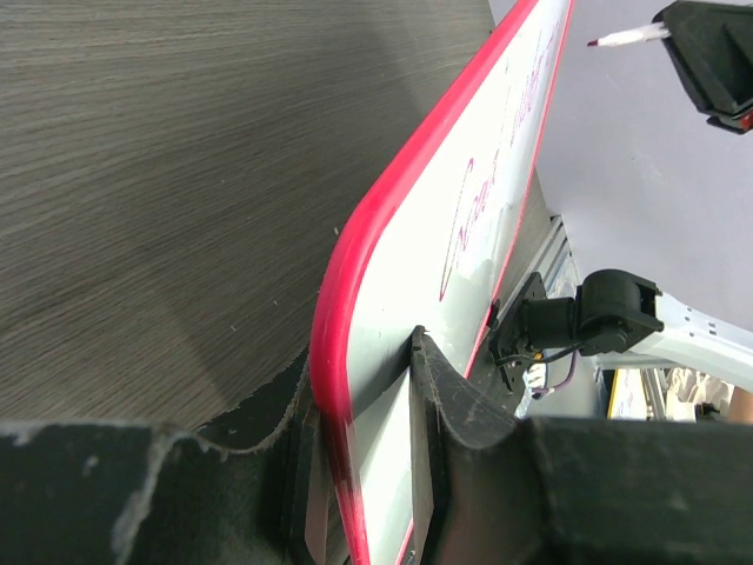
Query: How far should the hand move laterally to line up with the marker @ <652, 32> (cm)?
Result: 18.8 cm right
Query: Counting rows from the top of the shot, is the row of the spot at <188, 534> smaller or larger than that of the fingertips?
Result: larger
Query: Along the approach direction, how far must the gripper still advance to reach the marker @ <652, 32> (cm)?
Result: 24.0 cm
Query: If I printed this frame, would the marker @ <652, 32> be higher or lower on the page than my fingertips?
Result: higher
